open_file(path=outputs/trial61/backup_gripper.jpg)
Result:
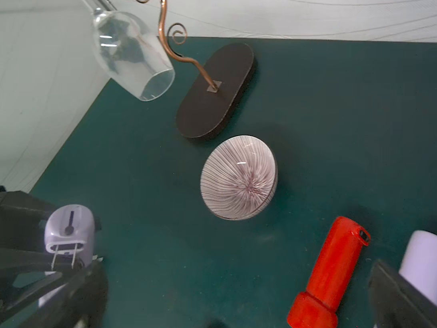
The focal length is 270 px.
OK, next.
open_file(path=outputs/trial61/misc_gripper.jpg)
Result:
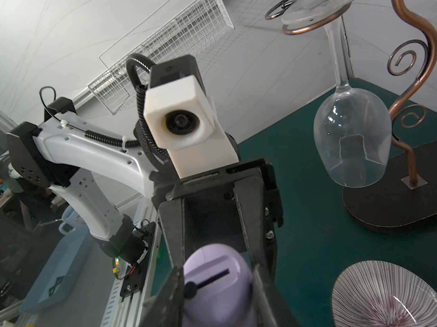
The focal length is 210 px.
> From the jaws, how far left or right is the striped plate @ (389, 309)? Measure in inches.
right 8.6 inches
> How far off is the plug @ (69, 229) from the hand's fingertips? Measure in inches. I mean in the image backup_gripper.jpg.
7.4 inches
